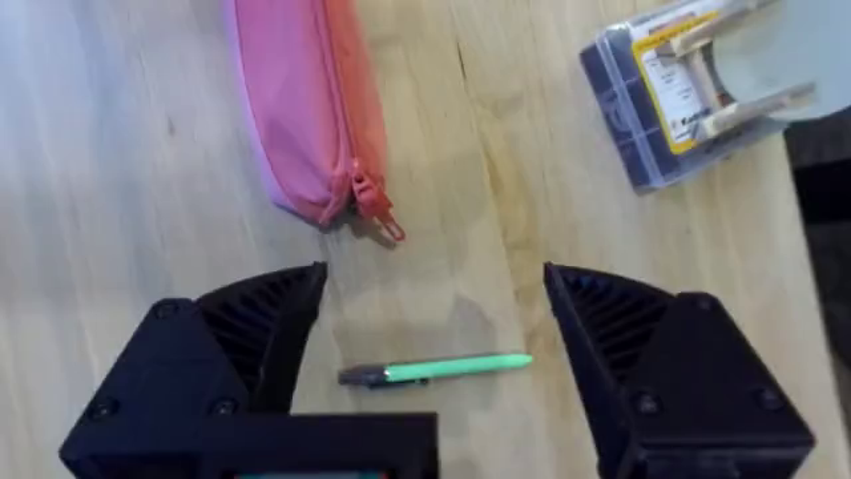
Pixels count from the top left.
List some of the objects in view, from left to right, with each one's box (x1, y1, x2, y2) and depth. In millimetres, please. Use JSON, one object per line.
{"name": "pink pencil case", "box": [226, 0, 404, 241], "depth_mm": 266}
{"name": "green pen", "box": [338, 353, 533, 389], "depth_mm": 341}
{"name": "clear plastic box", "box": [580, 0, 787, 193], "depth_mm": 383}

